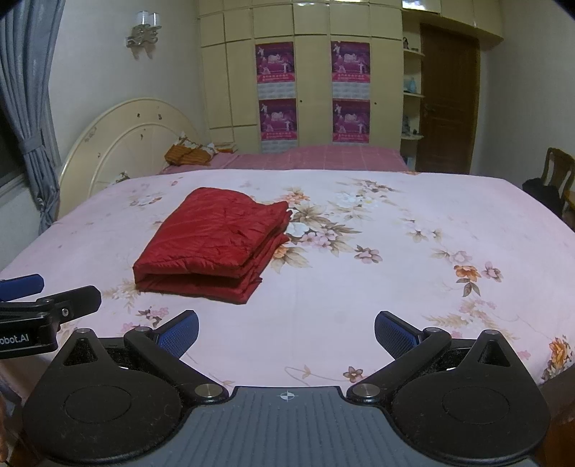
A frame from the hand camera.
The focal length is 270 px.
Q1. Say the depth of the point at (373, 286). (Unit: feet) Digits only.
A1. 1.4

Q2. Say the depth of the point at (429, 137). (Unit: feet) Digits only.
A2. 9.0

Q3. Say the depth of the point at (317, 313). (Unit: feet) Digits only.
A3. 1.3

